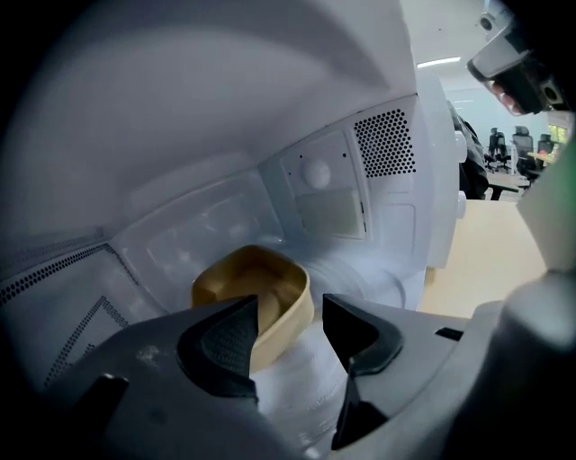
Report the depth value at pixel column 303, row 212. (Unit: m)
Roughly 0.208 m
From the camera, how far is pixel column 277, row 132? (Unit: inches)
Roughly 6.0 in
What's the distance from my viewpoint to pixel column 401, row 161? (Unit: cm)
Roughly 8.9 cm
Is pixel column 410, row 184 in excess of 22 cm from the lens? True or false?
False
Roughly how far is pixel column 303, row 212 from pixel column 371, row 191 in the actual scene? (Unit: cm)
Roughly 10.5 cm
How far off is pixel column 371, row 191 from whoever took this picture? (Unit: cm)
Roughly 12.4 cm
